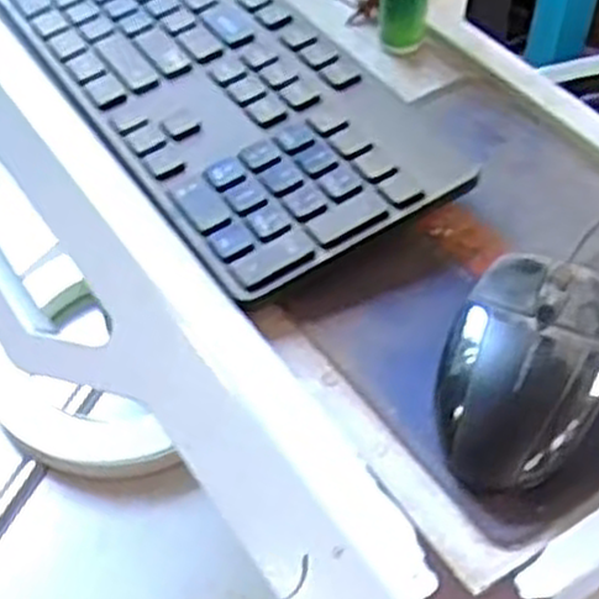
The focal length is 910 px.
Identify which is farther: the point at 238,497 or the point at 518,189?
the point at 518,189

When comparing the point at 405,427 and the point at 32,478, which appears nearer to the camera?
the point at 405,427

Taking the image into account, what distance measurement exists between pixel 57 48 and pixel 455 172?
22.4cm

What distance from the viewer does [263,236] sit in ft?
1.281

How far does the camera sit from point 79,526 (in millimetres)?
696

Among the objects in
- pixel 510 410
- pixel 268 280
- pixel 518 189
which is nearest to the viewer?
pixel 510 410

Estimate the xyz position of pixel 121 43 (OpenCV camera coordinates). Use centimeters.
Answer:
(-9.4, -13.5, 47.9)

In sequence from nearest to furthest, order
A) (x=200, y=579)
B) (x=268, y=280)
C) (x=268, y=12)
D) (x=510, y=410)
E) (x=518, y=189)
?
(x=510, y=410) < (x=268, y=280) < (x=518, y=189) < (x=268, y=12) < (x=200, y=579)

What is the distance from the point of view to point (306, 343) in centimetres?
37.3

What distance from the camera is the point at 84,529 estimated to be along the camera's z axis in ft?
2.280

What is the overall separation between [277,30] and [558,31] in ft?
6.520

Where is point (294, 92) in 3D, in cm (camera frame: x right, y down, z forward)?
(-0.3, -10.1, 44.6)

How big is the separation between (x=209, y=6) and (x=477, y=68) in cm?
14.8

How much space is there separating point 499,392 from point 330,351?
76 mm

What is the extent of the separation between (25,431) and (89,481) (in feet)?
0.239

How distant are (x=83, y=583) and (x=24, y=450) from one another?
0.128 metres

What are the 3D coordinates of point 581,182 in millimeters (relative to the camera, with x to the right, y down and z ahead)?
(132, -55, 436)

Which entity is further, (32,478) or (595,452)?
(32,478)

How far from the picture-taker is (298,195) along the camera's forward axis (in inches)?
15.90

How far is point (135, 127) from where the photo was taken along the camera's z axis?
0.439 meters

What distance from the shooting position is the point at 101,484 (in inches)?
28.29

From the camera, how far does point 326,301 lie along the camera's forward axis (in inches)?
15.32

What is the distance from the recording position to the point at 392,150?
0.417 metres
